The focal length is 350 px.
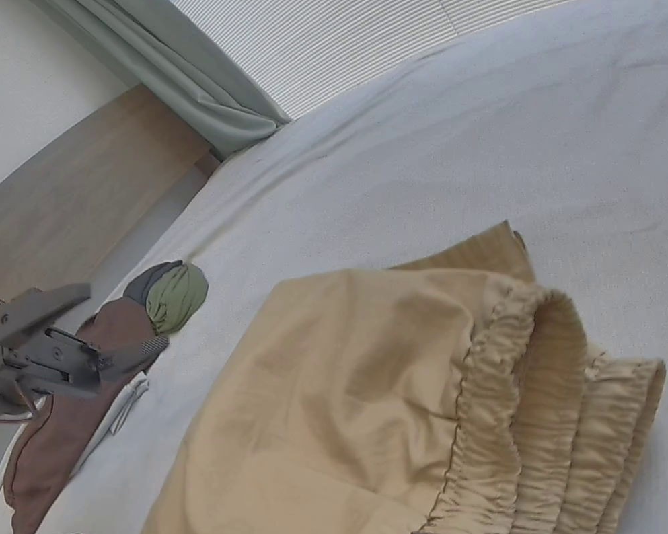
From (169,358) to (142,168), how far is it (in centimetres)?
98.0

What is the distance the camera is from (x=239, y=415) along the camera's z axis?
0.588 feet

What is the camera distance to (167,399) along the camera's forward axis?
323mm

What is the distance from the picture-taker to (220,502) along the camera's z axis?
0.424 ft

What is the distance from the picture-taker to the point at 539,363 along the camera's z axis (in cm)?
12.7

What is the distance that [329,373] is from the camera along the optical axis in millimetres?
188

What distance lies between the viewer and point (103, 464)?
0.950 feet

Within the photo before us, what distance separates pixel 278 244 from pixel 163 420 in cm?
25.7

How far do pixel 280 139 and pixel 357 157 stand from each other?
60.7cm

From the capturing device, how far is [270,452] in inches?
6.24

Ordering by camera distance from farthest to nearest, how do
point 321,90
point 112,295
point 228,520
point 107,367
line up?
point 321,90 → point 112,295 → point 107,367 → point 228,520

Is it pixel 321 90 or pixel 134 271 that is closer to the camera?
pixel 134 271

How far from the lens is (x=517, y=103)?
0.410 m

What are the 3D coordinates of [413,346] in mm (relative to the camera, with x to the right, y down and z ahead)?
(42, 39, 180)

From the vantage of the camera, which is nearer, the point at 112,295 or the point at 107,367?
the point at 107,367

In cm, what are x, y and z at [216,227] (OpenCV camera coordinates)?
(-22.5, -8.4, 67.5)

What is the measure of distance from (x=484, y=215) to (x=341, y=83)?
1.140 meters

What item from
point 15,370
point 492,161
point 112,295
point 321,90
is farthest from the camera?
point 321,90

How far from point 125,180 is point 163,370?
938 millimetres

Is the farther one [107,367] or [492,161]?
[492,161]

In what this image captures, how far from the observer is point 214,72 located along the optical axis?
1.163 metres

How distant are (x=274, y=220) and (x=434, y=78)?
45.8 cm

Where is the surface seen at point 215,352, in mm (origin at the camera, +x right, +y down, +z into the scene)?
(-121, 85, 340)
